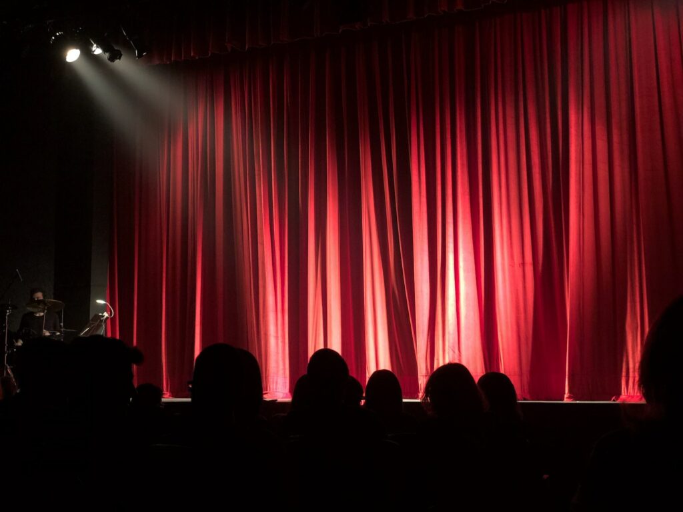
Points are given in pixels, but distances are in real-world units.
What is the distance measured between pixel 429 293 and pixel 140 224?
11.7ft

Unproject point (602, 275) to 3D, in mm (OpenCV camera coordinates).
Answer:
(2421, 176, 5863)

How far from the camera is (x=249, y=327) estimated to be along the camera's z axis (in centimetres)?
692

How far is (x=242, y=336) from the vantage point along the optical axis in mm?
6922

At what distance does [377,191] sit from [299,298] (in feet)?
4.73

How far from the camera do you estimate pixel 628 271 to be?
19.0ft

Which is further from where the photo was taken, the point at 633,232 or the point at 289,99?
the point at 289,99

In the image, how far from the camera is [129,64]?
781cm

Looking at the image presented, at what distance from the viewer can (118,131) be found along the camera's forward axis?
25.6 feet

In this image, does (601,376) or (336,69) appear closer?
(601,376)

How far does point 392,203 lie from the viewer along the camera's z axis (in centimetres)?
675

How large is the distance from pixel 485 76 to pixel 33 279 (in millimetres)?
6427

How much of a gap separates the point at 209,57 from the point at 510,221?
402cm

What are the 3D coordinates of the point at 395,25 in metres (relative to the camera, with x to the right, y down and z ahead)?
(0.58, -2.49, 6.80)

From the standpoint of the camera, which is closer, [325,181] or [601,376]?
[601,376]

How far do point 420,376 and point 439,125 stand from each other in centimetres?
259

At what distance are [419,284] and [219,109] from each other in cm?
316

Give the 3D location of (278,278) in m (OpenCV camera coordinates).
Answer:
(-0.69, 0.24, 6.93)

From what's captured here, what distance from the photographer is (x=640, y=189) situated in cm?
579

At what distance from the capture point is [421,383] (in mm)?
6301

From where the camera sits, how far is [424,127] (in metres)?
6.69
